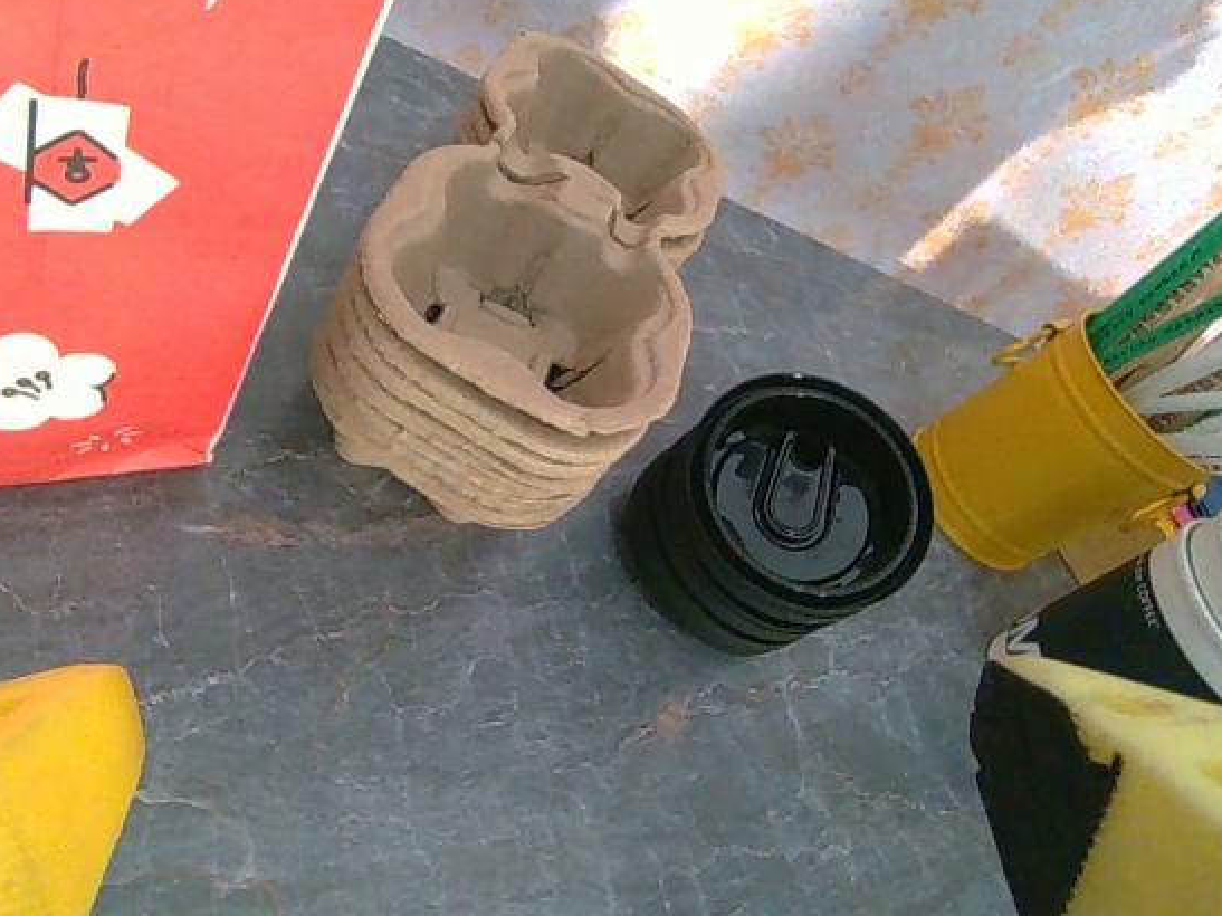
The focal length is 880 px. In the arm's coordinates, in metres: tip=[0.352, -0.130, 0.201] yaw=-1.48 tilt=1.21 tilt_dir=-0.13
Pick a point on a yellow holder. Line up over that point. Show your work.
Yellow holder: pixel (1044, 459)
Going straight down, the gripper lands: below the image
Gap right in the image ≈ 0.342 m
Gap up in the image ≈ 0.214 m
Image right, in the arm's axes = (cos(yaw), sin(yaw)) = (cos(-1.48), sin(-1.48)) = (0.091, -0.996)
Image up, in the arm's axes = (-sin(yaw), cos(yaw)) = (0.996, 0.091)
Move = gap right × image right + gap up × image up = 0.342 × (0.091, -0.996) + 0.214 × (0.996, 0.091) = (0.244, -0.321) m
Target = tip + move = (0.352, -0.130) + (0.244, -0.321) = (0.596, -0.451) m
Length of the move = √(0.244² + (-0.321)²) = 0.403 m
Lined up already (within 0.02 m)? 0.403 ≥ 0.02, so no
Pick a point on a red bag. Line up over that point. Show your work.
Red bag: pixel (106, 43)
Going straight down, the gripper lands: below the image
Gap right in the image ≈ -0.076 m
Gap up in the image ≈ 0.113 m
Image right, in the arm's axes = (cos(yaw), sin(yaw)) = (cos(-1.48), sin(-1.48)) = (0.091, -0.996)
Image up, in the arm's axes = (-sin(yaw), cos(yaw)) = (0.996, 0.091)
Move = gap right × image right + gap up × image up = -0.076 × (0.091, -0.996) + 0.113 × (0.996, 0.091) = (0.106, 0.086) m
Target = tip + move = (0.352, -0.130) + (0.106, 0.086) = (0.458, -0.044) m
Length of the move = √(0.106² + 0.086²) = 0.136 m
Lined up already (within 0.02 m)? 0.136 ≥ 0.02, so no
